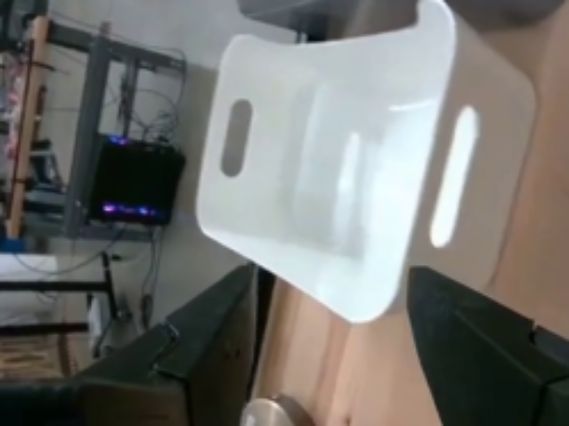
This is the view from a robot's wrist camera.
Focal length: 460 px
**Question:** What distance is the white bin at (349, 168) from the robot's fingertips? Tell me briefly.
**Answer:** Something like 219 millimeters.

